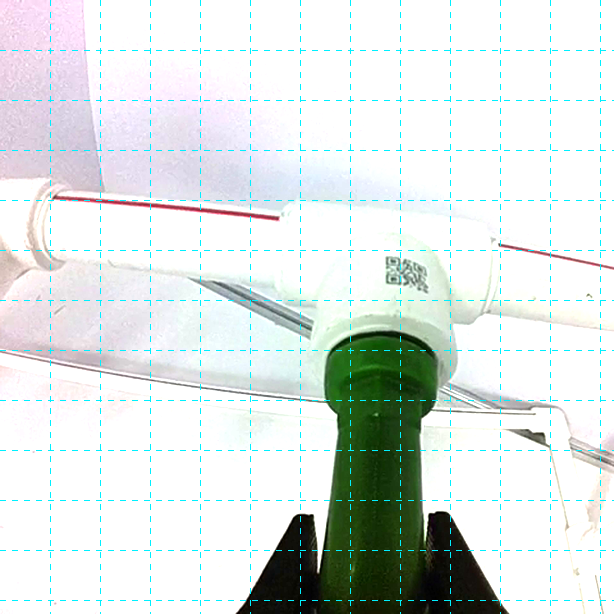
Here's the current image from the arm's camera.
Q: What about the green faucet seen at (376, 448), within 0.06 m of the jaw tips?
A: yes
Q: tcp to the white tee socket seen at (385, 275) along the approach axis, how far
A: Looks like 0.043 m.
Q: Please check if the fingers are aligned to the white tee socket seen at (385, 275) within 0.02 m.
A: no
